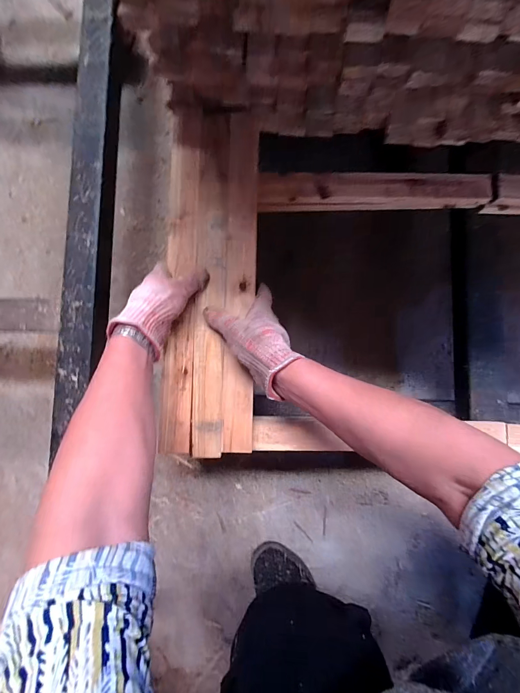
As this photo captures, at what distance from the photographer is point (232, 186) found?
435 millimetres

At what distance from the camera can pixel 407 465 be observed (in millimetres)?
271

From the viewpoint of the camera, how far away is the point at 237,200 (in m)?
0.434

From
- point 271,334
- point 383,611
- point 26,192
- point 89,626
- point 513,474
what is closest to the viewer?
point 89,626

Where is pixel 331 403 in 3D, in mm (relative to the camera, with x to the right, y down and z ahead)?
(73, 58, 306)

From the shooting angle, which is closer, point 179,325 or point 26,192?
point 179,325

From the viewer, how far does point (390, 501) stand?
0.566 m

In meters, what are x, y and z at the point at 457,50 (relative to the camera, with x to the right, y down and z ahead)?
(0.246, -0.368, 0.376)

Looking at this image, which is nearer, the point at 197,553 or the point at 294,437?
the point at 294,437

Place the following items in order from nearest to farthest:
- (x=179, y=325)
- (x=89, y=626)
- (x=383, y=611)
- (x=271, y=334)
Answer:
1. (x=89, y=626)
2. (x=271, y=334)
3. (x=179, y=325)
4. (x=383, y=611)

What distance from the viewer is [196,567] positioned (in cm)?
55.9

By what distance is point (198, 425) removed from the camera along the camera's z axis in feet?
1.318

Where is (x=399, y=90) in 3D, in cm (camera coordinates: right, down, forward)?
(18.9, -34.8, 41.1)

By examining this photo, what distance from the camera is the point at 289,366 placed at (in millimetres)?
334

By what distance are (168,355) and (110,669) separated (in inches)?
11.86

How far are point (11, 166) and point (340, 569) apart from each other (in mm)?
1053

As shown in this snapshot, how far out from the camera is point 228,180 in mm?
436

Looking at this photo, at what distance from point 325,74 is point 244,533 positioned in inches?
28.97

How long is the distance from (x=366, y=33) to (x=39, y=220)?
0.657 meters

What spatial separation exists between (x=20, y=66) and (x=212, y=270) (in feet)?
2.365

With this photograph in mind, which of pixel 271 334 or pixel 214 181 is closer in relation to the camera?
pixel 271 334

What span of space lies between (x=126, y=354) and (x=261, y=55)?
41.8cm

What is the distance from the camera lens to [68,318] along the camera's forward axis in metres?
0.435
